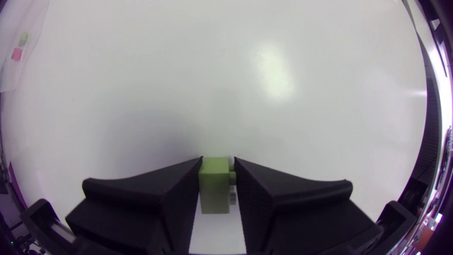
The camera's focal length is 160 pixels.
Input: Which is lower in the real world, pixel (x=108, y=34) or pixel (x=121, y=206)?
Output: pixel (x=108, y=34)
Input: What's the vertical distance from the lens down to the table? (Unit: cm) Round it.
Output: 12
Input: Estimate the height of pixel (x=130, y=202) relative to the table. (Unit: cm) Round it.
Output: 9
